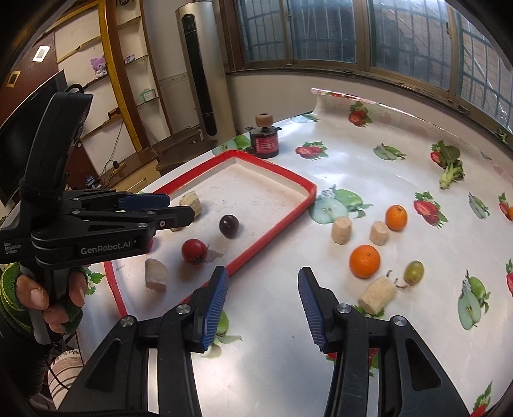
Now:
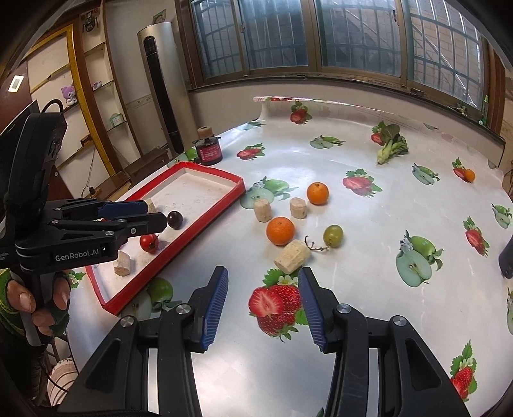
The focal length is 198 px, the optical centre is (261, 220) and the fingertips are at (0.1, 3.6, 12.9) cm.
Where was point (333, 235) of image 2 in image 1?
[416, 273]
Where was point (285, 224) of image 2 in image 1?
[375, 256]
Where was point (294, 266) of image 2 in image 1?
[381, 307]
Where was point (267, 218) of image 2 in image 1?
[345, 240]
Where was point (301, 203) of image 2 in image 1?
[385, 229]
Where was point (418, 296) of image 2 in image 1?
[468, 339]
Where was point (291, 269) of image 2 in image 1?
[378, 311]
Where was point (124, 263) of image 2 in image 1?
[160, 276]
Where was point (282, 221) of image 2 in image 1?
[371, 251]
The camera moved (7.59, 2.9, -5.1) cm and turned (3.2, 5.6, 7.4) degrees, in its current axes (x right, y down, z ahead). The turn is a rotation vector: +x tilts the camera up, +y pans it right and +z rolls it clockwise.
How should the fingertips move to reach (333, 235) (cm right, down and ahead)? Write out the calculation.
Match in image 1: (416, 273)
Lens distortion: too large to triangulate
Depth ~ 22.8 cm
Right of the camera ~ 8.7 cm
Down from the camera ~ 1.8 cm
Offset = (right, down, depth) - fingertips = (8.7, 1.8, 22.8) - (0.1, 3.6, 12.9) = (8.6, -1.8, 9.9) cm
Is that point where the fingertips would close? no
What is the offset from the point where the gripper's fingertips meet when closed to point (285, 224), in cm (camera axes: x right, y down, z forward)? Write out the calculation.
Match in image 1: (375, 256)
Lens distortion: too large to triangulate
Depth ~ 24.2 cm
Right of the camera = (x - centre x) * depth / focal length = (285 - 261) * 24.2 / 198 = 2.9 cm
Down from the camera = (y - centre y) * depth / focal length = (224 - 220) * 24.2 / 198 = 0.5 cm
Offset = (right, down, depth) - fingertips = (2.9, 0.5, 24.2) - (0.1, 3.6, 12.9) = (2.8, -3.1, 11.3) cm
Is that point where the fingertips would close? no
